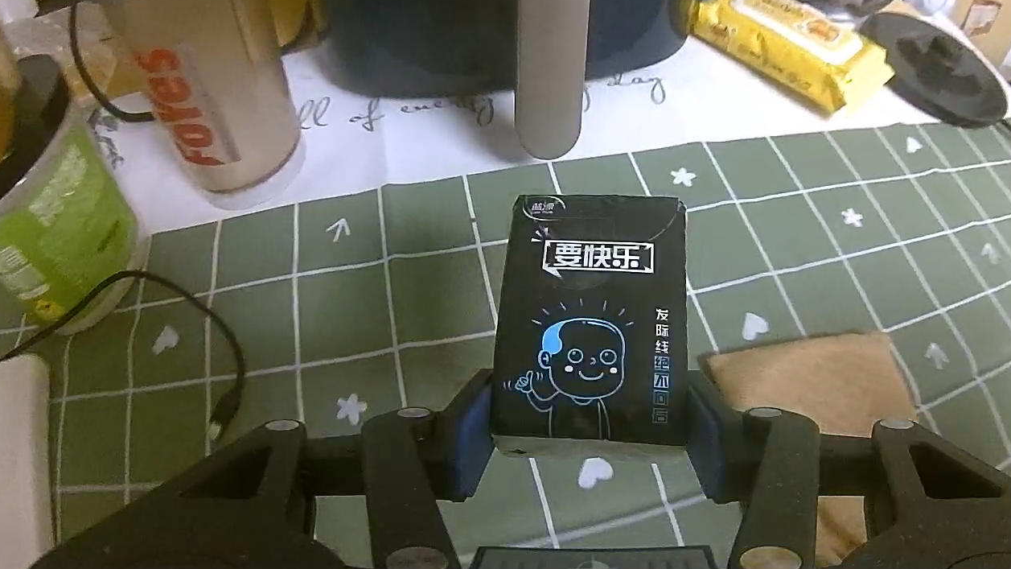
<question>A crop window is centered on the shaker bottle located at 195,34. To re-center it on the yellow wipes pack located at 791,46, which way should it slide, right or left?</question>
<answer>Right.</answer>
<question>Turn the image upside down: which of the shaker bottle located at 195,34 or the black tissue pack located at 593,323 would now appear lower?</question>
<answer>The shaker bottle.</answer>
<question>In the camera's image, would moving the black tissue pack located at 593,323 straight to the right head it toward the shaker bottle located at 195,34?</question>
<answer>No.</answer>
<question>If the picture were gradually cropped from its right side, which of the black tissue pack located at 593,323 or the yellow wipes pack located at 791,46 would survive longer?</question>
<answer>The black tissue pack.</answer>
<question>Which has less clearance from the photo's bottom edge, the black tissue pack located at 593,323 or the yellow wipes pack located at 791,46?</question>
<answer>The black tissue pack.</answer>
